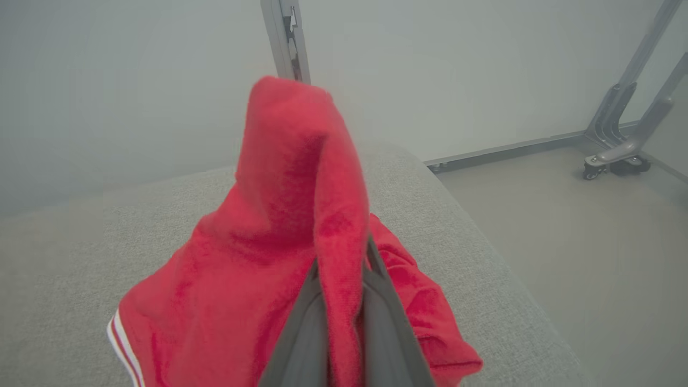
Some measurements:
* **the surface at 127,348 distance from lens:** 162 millimetres
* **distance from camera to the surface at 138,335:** 162 millimetres
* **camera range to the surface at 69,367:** 212 millimetres
